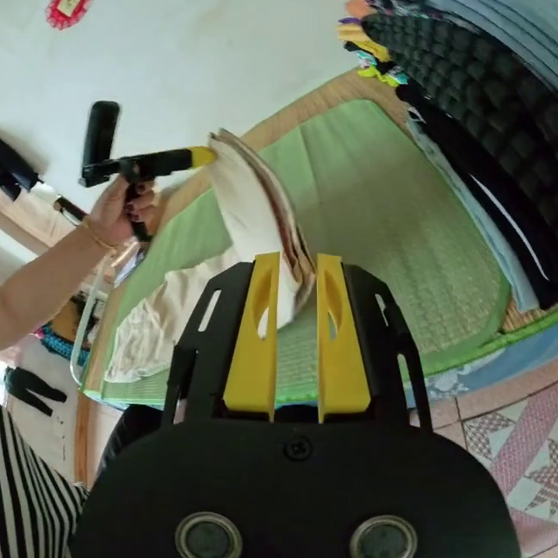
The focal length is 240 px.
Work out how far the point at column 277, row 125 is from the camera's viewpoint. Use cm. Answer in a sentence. The distance between the lens and the point at column 277, row 125 is 98 cm.
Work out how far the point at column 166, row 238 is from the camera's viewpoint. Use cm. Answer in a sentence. The distance between the lens and the point at column 166, row 238 is 118 cm.
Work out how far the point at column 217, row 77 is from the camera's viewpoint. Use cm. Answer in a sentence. The distance between the lens and the point at column 217, row 77 is 91 cm.
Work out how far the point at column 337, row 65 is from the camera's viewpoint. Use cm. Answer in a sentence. The distance between the lens and the point at column 337, row 65 is 84 cm.
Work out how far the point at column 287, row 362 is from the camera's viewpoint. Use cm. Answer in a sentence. The distance between the lens and the point at column 287, row 362 is 47 cm.
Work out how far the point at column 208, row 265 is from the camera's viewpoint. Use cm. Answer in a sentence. The distance between the lens and the point at column 208, row 265 is 78 cm.
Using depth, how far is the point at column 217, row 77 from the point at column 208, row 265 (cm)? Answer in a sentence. Taking depth into account, the point at column 217, row 77 and the point at column 208, row 265 are 93 cm apart.
